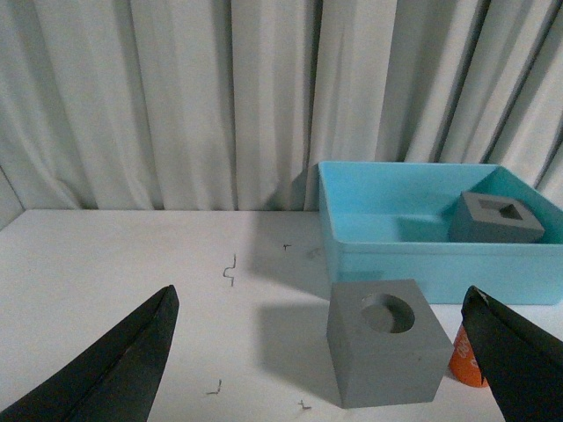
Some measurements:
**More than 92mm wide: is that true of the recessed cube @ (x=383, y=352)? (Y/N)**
Y

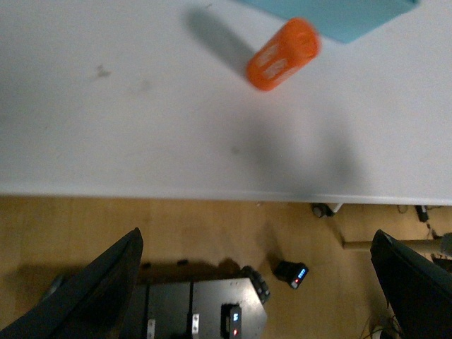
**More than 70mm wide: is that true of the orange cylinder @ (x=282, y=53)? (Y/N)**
N

